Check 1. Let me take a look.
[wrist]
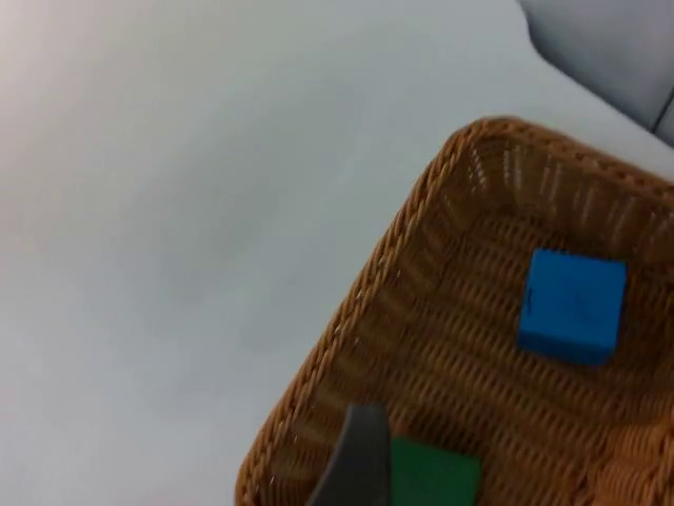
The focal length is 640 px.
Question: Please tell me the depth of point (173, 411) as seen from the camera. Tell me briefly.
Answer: Around 44.3 cm.

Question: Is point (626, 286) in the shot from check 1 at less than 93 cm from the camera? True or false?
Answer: True.

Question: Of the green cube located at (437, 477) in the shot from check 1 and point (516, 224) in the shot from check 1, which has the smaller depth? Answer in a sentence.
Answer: The green cube located at (437, 477) in the shot from check 1 is the nearer one.

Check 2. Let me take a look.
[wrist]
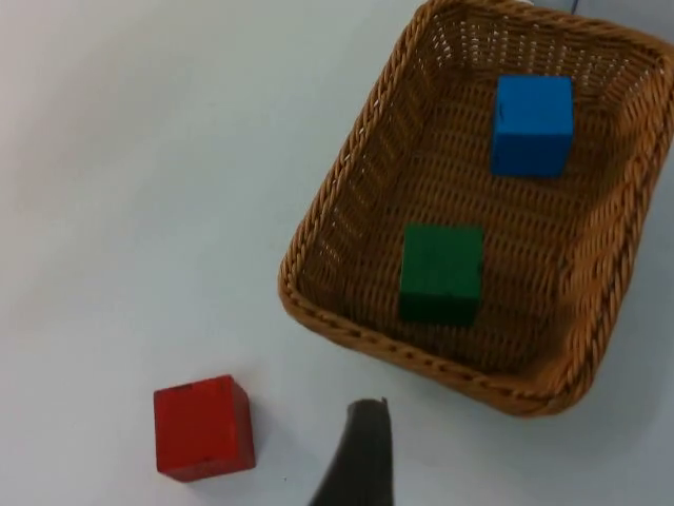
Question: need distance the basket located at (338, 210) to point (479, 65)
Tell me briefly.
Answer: It comes to 18.5 cm.

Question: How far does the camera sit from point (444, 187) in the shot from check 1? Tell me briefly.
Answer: It's 39.3 cm away.

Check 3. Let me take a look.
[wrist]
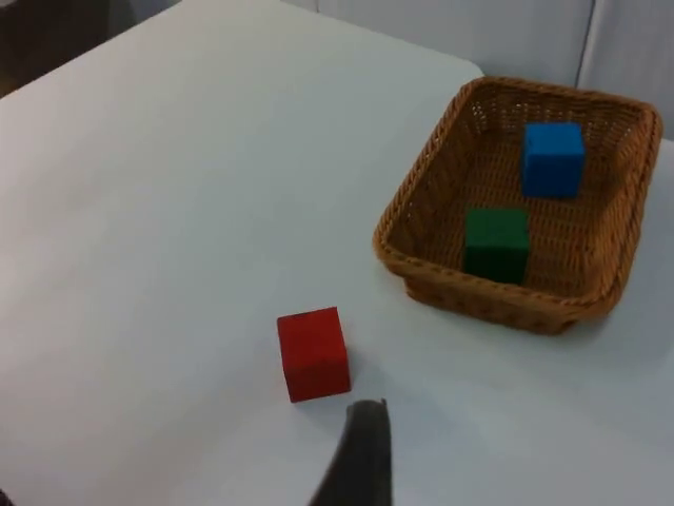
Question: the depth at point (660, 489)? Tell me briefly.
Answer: The camera is 43.5 cm from point (660, 489).

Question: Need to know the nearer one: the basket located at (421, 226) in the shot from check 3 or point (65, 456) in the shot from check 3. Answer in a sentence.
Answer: The closer one is point (65, 456) in the shot from check 3.

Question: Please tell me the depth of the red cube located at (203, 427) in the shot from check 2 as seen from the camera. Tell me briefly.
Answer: I'd say 38.4 cm.

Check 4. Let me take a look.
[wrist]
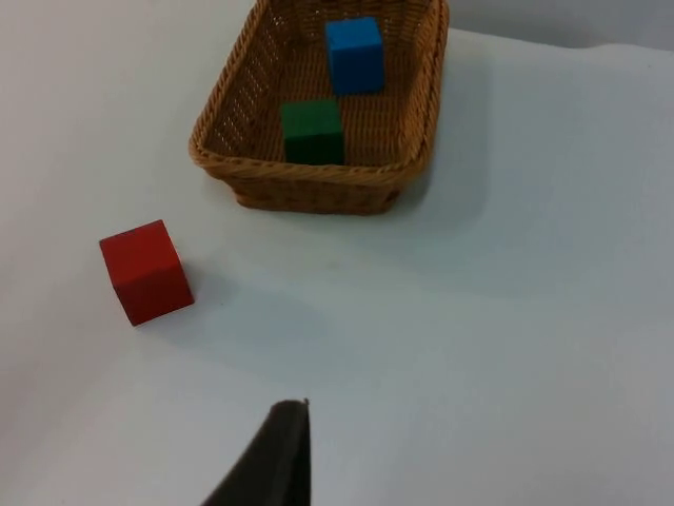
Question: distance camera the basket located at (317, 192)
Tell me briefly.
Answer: It's about 51.5 cm away.

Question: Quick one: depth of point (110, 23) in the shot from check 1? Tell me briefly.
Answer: Around 56.0 cm.

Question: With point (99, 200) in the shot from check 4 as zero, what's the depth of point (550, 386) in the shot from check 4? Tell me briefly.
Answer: Estimated -14.3 cm.

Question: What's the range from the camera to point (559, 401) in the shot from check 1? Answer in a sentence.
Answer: The camera is 38.7 cm from point (559, 401) in the shot from check 1.

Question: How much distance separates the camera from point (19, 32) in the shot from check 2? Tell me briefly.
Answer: Somewhere near 61.6 cm.

